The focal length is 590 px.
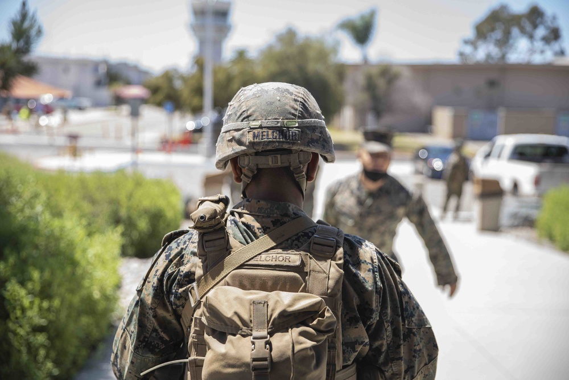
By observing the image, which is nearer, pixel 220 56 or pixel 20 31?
pixel 20 31

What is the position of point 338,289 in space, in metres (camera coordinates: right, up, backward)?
(0.15, -0.28, -1.66)

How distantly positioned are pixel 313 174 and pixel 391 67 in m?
41.1

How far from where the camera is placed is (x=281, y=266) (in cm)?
167

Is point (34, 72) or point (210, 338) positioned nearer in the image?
point (210, 338)

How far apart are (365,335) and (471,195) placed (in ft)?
57.6

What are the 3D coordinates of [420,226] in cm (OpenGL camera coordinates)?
(99, -26, -427)

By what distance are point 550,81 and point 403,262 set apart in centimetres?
4020

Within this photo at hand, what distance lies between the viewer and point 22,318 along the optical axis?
3881 millimetres

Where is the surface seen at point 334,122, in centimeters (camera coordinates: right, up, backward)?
(396, 528, -4641)

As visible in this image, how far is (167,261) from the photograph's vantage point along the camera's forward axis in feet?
6.03

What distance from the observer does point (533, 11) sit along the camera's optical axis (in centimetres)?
5972

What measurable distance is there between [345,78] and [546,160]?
2373 cm

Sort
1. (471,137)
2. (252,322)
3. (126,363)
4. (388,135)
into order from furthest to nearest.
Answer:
(471,137) → (388,135) → (126,363) → (252,322)

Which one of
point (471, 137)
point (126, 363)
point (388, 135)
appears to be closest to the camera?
point (126, 363)

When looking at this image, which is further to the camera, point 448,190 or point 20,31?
point 448,190

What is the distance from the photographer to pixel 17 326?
12.6 feet

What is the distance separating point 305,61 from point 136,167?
2010cm

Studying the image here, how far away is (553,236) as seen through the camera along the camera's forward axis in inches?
397

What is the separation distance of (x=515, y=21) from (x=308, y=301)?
214 ft

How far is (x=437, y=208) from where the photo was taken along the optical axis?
14.8 metres

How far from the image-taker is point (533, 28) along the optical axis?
6031 cm

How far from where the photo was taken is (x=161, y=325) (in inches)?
72.9
